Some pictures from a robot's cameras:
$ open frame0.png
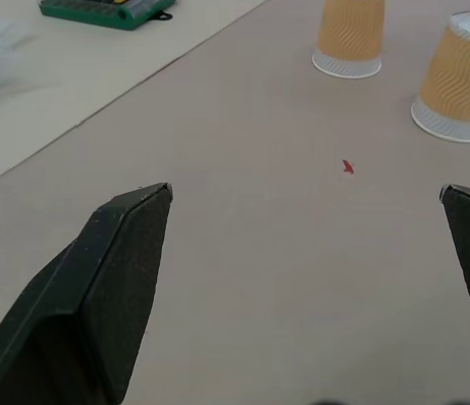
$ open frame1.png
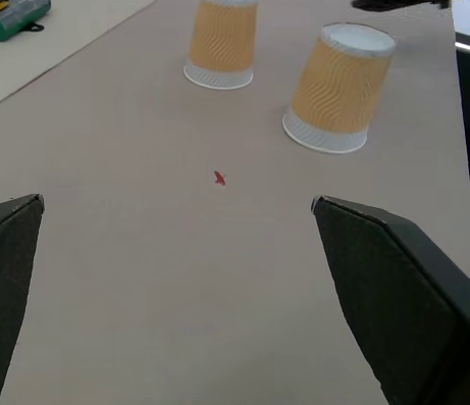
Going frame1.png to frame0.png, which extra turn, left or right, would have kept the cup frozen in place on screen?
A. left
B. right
B
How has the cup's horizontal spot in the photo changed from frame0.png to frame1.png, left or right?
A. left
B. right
A
